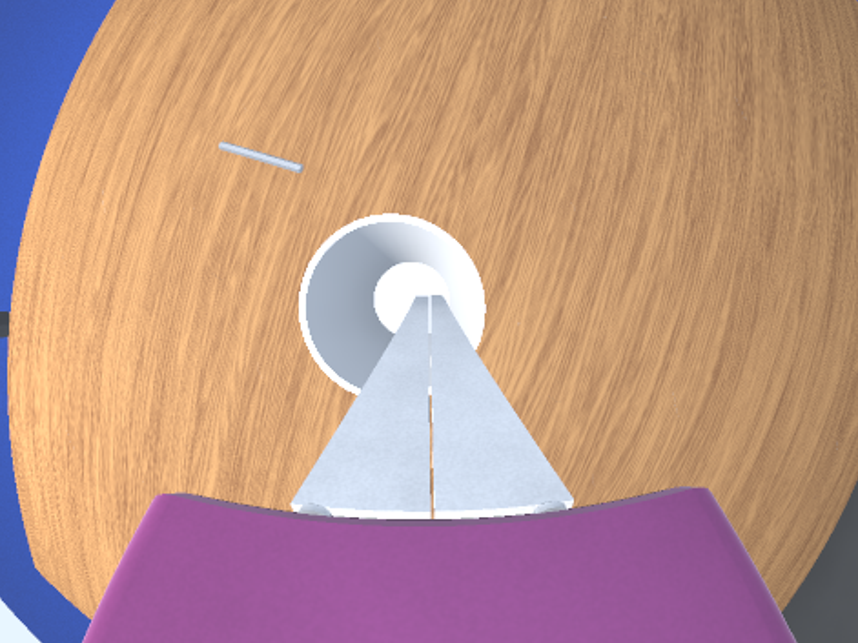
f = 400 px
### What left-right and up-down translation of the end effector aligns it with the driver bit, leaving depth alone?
Left by 11.8 cm, up by 4.7 cm

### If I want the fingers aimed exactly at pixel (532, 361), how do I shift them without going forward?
Right by 6.6 cm, down by 8.1 cm

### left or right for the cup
Left

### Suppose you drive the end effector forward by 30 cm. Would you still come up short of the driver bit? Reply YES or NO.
NO

